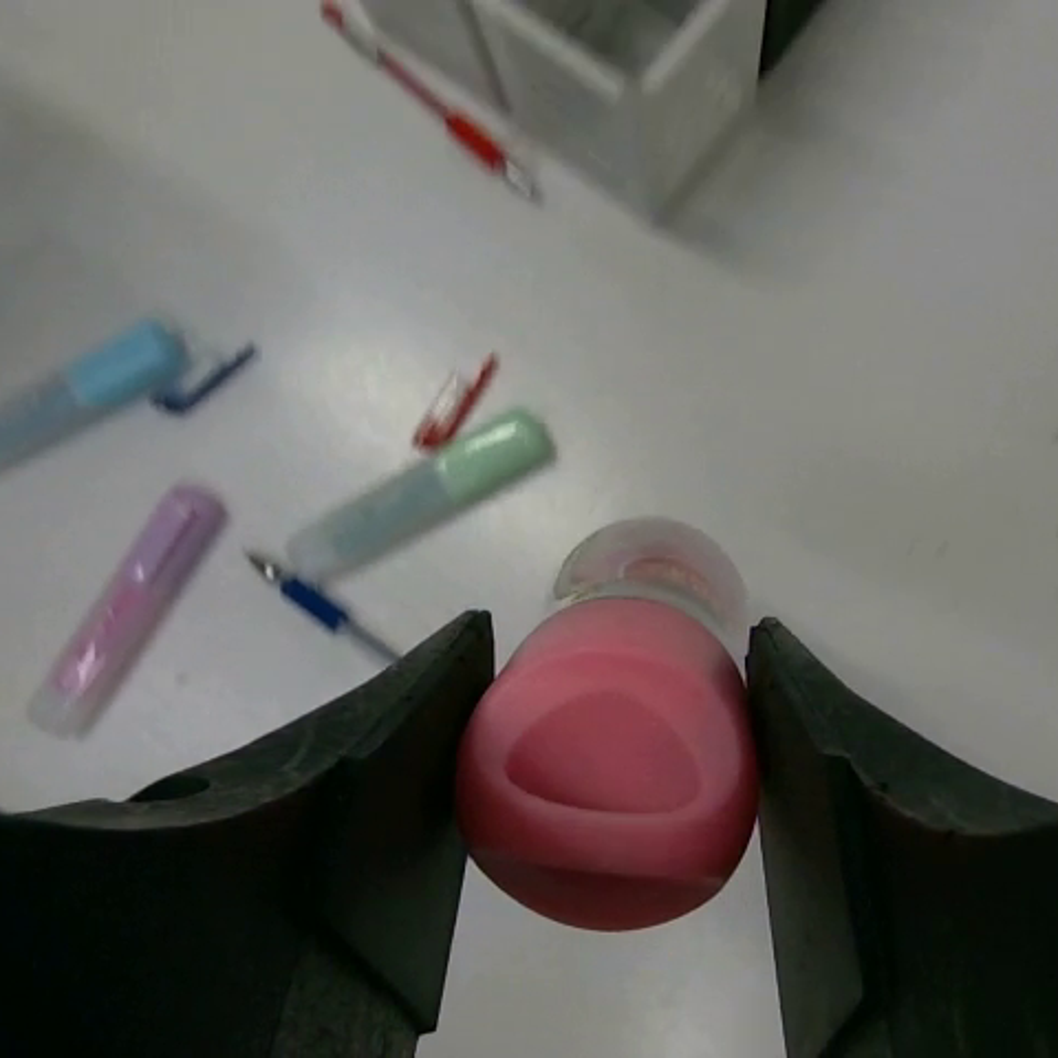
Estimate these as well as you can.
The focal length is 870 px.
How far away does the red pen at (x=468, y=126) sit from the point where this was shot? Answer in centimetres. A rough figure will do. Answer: 38cm
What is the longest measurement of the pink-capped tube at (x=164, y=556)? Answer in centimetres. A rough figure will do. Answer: 13cm
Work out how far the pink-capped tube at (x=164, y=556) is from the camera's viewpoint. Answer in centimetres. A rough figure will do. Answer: 36cm
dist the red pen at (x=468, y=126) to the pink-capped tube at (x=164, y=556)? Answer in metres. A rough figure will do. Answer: 0.23m
